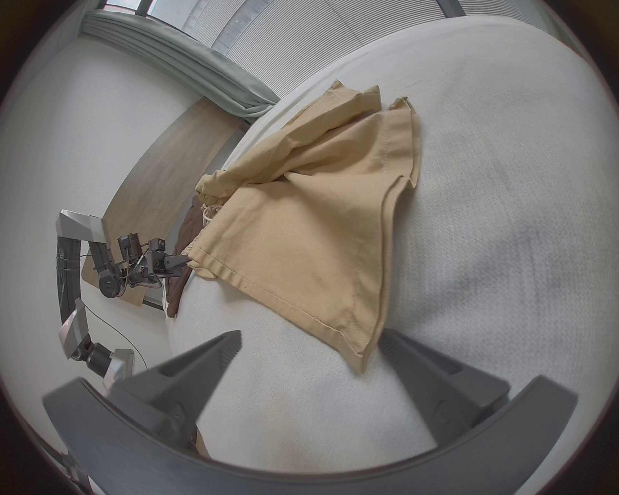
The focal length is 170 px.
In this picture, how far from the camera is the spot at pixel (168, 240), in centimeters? 76.3cm.
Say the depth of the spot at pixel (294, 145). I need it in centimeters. 15.0cm.
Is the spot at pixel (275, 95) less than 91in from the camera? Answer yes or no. Yes.
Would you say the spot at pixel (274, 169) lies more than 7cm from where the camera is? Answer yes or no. Yes.
